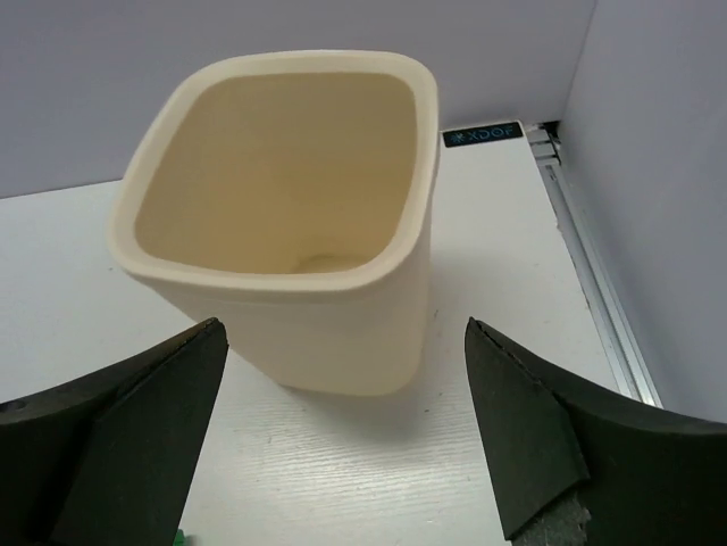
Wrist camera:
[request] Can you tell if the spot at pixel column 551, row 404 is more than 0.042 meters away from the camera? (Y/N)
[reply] Y.
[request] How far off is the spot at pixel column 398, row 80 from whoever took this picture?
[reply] Its depth is about 32.1 centimeters.
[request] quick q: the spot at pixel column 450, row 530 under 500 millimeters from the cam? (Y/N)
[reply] Y.
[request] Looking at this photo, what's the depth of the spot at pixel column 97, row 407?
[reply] Roughly 7.7 centimeters.
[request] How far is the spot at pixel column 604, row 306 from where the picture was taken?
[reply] 51.7 centimeters or so.
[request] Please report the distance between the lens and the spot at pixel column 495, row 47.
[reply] 54.6 centimeters or so.
